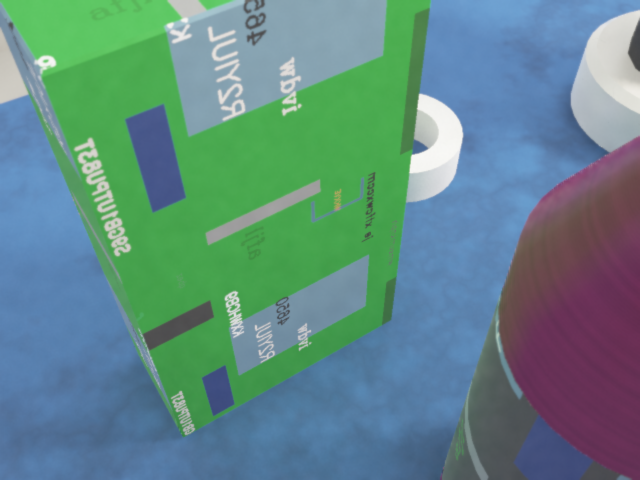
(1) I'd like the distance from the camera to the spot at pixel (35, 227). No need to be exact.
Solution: Roughly 32 cm
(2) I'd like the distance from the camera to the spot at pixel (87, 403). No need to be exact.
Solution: Roughly 27 cm
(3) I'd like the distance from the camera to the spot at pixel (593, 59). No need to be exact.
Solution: Roughly 33 cm
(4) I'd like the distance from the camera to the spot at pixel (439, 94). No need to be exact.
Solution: Roughly 37 cm
